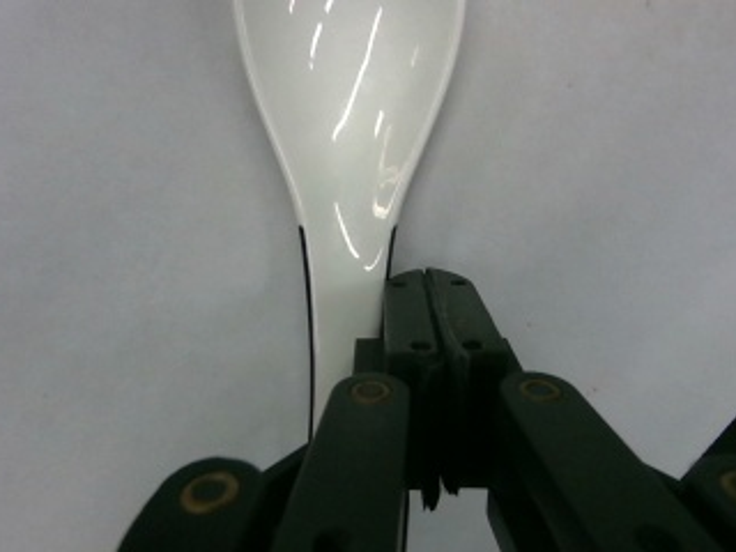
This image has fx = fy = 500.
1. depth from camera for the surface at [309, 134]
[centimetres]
9.0 centimetres
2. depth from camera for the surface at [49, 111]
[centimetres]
9.9 centimetres
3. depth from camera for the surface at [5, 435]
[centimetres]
10.4 centimetres
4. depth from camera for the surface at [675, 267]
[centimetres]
11.5 centimetres
